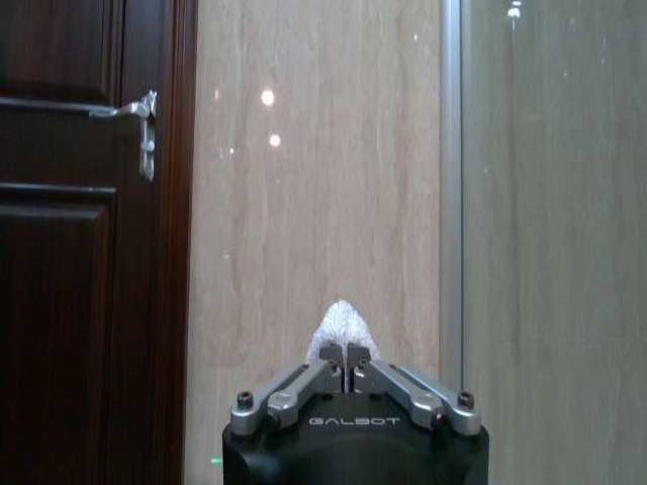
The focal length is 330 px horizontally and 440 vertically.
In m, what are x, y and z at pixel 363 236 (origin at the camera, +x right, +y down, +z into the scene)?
(0.075, -0.016, 0.687)

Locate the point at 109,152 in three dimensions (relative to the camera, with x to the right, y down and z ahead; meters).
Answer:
(-0.488, -0.159, 0.721)

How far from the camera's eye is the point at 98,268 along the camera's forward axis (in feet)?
2.324

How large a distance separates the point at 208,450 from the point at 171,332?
18.5cm

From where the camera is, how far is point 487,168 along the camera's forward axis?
0.725 meters

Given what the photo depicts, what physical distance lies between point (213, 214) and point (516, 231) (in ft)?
2.161

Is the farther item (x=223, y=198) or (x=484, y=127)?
(x=484, y=127)

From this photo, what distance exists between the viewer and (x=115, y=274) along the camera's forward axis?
0.712m

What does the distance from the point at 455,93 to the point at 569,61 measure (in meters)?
0.318

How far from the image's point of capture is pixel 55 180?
2.315 feet

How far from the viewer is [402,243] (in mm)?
698

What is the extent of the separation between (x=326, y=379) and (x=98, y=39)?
2.840 feet

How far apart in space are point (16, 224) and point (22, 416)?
1.004 feet

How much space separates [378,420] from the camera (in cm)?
12.9

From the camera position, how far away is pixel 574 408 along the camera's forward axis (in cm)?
72.1

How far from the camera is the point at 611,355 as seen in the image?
2.444 ft

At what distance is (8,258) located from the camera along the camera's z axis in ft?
2.259

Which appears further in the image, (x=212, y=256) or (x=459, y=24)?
(x=459, y=24)

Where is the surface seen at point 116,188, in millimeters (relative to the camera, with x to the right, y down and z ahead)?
(-471, -97, 719)
